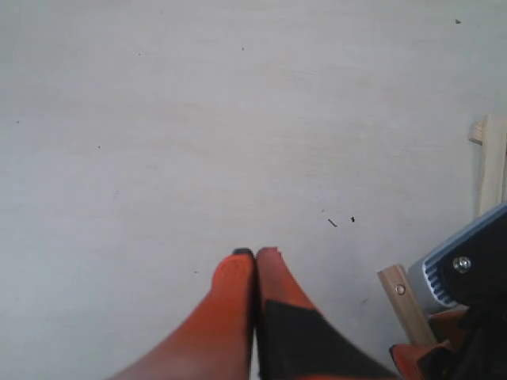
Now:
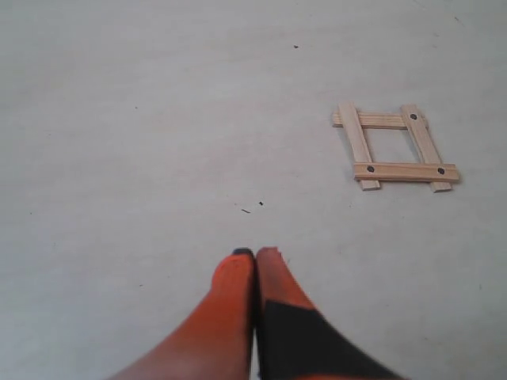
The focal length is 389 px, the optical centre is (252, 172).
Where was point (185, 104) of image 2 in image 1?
[297, 59]
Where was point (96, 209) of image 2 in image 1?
[166, 165]
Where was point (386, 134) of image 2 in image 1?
out of view
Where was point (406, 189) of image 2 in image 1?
out of view
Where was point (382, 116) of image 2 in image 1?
out of view
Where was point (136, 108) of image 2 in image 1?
[239, 47]
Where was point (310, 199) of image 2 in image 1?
[413, 229]
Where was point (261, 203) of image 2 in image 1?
[352, 219]
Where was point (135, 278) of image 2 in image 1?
[190, 262]
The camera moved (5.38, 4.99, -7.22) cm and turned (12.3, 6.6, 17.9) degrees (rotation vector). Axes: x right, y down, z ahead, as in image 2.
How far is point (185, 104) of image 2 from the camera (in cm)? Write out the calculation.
In image 1: (297, 59)
Lens distortion: small
Without the rotation = (297, 59) rotated by (-12.3, -6.6, -17.9) degrees = (229, 143)
Shift in x = 229 - 185 = 44 px
Pixels from centre = 229 - 252 = -23 px
Depth = (focal length * move right - pixels from centre * move ahead) / shift = (389 * 5.38 - (-23) * (-7.22)) / 44 = (2092.82 - 166.06) / 44 = 1926.76 / 44 = 43.8 cm
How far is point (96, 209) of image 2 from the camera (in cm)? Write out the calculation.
In image 1: (166, 165)
Lens distortion: small
Without the rotation = (166, 165) rotated by (-12.3, -6.6, -17.9) degrees = (131, 285)
Shift in y = 285 - 209 = 76 px
Pixels from centre = 285 - 172 = 113 px
Depth = (focal length * move down - pixels from centre * move ahead) / shift = (389 * 4.99 - 113 * (-7.22)) / 76 = (1941.11 - (-815.86)) / 76 = 2756.97 / 76 = 36.3 cm
